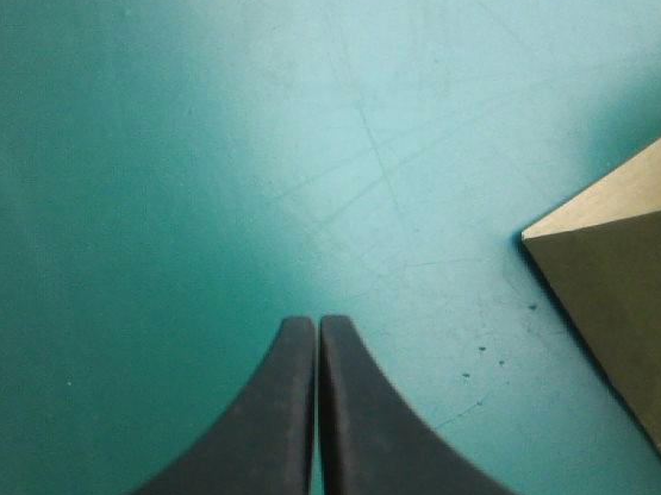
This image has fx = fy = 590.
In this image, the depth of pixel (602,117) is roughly 28.0 cm.
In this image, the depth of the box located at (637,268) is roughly 21.1 cm.
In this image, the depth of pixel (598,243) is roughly 22.4 cm.
